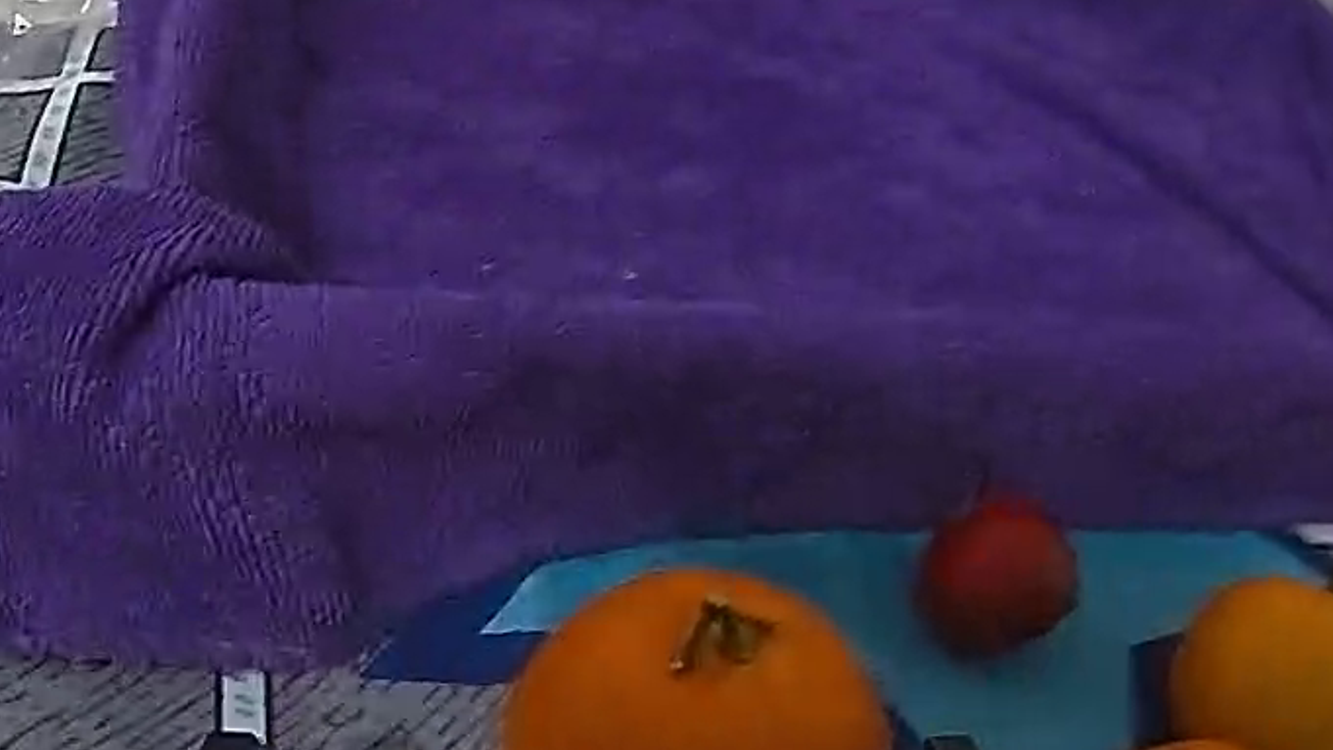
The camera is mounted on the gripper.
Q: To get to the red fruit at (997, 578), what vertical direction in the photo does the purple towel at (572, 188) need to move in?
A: down
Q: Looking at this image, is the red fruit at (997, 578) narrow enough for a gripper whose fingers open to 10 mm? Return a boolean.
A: false
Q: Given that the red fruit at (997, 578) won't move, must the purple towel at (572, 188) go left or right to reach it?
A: right
